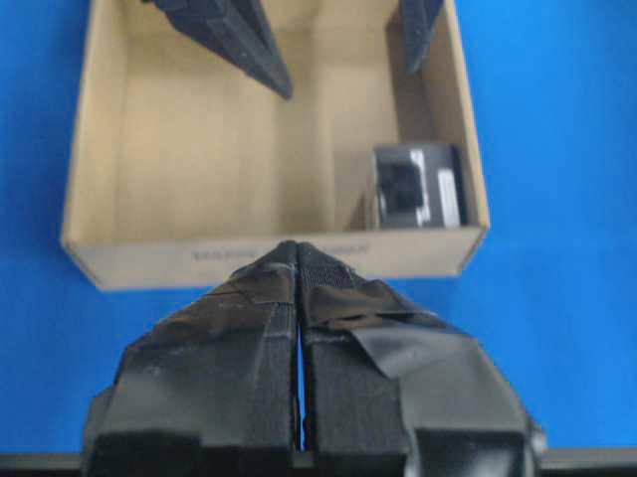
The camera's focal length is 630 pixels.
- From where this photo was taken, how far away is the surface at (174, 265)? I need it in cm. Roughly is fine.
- 32 cm.
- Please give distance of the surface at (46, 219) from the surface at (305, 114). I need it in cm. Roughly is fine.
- 16 cm.
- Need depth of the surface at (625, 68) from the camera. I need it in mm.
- 410 mm.
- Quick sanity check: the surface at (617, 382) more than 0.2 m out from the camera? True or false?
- True.
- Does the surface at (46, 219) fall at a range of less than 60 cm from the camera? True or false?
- True.
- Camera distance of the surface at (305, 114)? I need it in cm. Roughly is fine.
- 39 cm.
